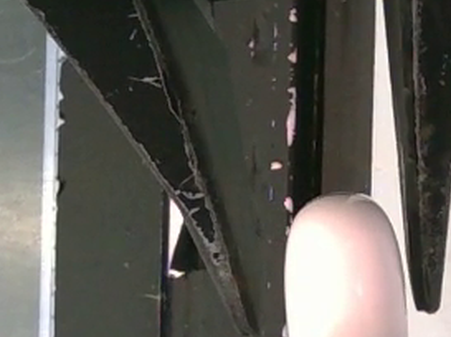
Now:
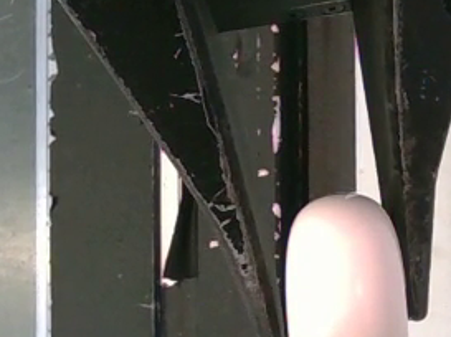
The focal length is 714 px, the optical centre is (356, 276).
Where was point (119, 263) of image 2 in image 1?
[126, 252]
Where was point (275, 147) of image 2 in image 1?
[289, 140]
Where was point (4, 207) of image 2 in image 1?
[9, 189]
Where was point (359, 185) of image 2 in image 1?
[374, 183]
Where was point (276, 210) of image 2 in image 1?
[288, 205]
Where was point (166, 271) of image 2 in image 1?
[173, 262]
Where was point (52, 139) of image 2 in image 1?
[60, 122]
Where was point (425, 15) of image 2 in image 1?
moved
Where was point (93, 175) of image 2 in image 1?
[101, 161]
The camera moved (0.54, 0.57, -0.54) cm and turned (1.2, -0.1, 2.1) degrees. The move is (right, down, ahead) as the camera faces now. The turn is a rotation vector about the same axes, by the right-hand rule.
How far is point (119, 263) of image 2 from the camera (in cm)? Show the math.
Same point in image 1: (126, 252)
Lens distortion: small
Corrected for the turn = (126, 252) rotated by (-1.2, 0.1, -2.1) degrees = (127, 275)
Disparity in y = 275 - 263 = 12 px
Pixels from centre = 275 - 276 = -1 px
Depth = (focal length · move down - pixels from centre · move ahead) / disparity = (714 · 0.57 - (-1) · (-0.54)) / 12 = (406.98 - 0.54) / 12 = 406.44 / 12 = 33.9 cm
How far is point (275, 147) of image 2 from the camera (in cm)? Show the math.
Same point in image 1: (289, 140)
Lens distortion: small
Corrected for the turn = (289, 140) rotated by (-1.2, 0.1, -2.1) degrees = (286, 158)
Disparity in x = 286 - 275 = 11 px
Pixels from centre = 286 - 356 = -70 px
Depth = (focal length · move right - pixels from centre · move ahead) / disparity = (714 · 0.54 - (-70) · (-0.54)) / 11 = (385.56 - 37.8) / 11 = 347.76 / 11 = 31.6 cm
